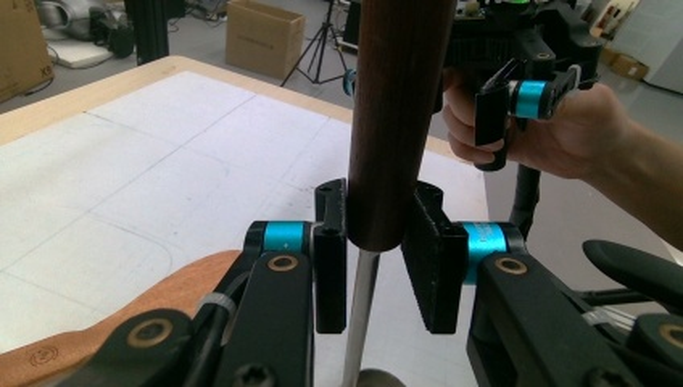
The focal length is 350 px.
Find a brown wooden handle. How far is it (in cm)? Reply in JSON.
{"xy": [405, 24], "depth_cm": 6.8}
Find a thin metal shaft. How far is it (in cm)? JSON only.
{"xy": [368, 258], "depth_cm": 10.6}
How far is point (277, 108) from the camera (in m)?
0.537
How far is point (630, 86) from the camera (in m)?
3.896
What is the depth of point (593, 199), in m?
1.896
